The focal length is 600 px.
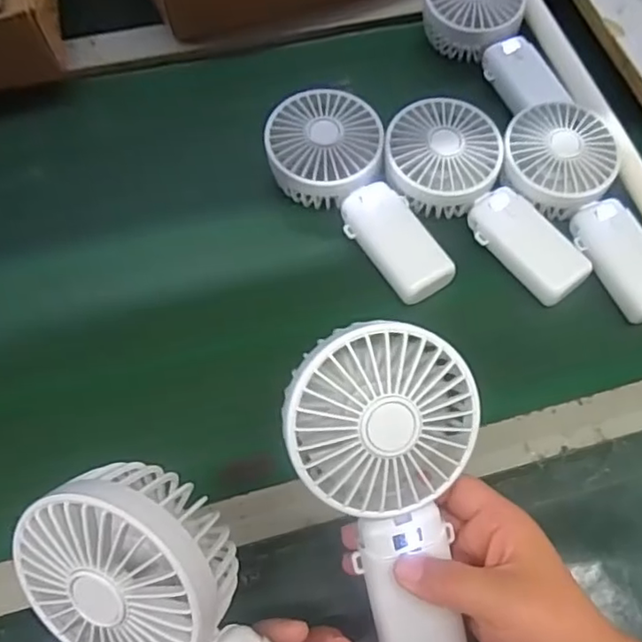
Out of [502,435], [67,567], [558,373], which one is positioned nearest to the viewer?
[67,567]

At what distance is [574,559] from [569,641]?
0.097 metres

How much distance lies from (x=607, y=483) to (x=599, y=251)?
0.562ft

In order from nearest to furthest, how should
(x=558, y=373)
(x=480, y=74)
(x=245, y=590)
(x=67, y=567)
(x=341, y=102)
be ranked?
(x=67, y=567)
(x=245, y=590)
(x=558, y=373)
(x=341, y=102)
(x=480, y=74)

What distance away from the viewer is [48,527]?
0.240 meters

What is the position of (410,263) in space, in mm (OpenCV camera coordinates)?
(66, -39, 429)

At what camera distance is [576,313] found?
42.7cm

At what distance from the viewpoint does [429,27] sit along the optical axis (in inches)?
22.05

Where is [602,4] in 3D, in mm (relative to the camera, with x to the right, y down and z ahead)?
(252, -276, 542)

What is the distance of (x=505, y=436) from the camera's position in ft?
1.233

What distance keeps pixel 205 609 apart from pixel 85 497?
6.4 centimetres

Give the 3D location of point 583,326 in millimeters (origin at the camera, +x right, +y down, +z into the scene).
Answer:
(196, 5, 425)

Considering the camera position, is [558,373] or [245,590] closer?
[245,590]

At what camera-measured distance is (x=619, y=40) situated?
0.519 meters

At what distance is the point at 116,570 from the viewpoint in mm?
235

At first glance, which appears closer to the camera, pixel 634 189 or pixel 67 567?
pixel 67 567

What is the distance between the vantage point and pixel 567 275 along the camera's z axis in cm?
41.2

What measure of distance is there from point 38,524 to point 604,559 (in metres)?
0.300

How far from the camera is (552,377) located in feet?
1.404

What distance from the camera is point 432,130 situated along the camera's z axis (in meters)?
0.459

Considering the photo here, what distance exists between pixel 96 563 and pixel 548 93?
1.549 ft

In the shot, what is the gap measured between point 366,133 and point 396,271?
0.114m

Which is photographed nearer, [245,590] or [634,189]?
[245,590]
